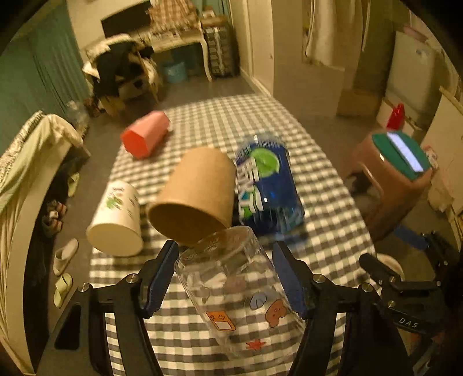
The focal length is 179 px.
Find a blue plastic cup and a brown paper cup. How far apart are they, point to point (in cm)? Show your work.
Blue plastic cup: at (269, 185), depth: about 16.0 cm
Brown paper cup: at (197, 194), depth: about 14.6 cm
Gap across the image: about 6.4 cm
Depth gap = 16.0 - 14.6 = 1.4 cm
Total distance = sqrt(gap across the image^2 + depth gap^2) = sqrt(6.4^2 + 1.4^2) = 6.6 cm
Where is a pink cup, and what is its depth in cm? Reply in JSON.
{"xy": [148, 134], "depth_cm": 28.1}
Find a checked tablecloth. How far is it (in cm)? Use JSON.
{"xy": [318, 202], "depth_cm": 21.2}
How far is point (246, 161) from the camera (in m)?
0.19
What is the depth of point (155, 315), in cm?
15.5
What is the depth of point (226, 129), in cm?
32.9
